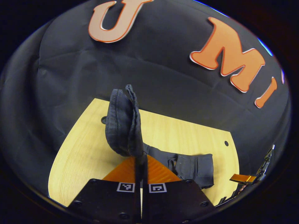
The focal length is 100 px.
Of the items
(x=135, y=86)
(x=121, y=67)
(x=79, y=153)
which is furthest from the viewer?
(x=135, y=86)

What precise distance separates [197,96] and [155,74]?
0.802ft

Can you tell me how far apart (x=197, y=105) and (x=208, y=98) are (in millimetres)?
77

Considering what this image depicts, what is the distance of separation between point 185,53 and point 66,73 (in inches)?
24.07

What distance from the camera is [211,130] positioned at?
0.65 metres

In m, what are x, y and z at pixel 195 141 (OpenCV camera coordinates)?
(0.284, 0.199, 0.536)

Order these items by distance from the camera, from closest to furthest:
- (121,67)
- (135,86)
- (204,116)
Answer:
(121,67) → (135,86) → (204,116)

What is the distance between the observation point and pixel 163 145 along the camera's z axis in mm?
463

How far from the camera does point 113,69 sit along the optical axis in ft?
1.34

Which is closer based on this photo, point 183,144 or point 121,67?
point 121,67

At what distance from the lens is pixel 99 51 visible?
329 mm

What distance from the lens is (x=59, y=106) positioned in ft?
1.56

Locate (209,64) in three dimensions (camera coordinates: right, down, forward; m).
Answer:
(0.247, -0.220, 0.311)

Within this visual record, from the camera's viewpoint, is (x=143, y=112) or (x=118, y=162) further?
(x=143, y=112)

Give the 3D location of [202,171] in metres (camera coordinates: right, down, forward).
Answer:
(0.256, 0.308, 0.337)

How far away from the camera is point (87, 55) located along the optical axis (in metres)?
0.34

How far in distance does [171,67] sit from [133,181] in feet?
1.38

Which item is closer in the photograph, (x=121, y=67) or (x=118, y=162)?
(x=118, y=162)

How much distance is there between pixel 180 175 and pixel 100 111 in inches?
21.10

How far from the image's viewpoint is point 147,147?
1.284 ft

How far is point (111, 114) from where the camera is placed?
0.370ft

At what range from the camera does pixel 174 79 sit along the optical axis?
41.1 cm

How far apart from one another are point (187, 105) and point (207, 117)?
19.9 centimetres
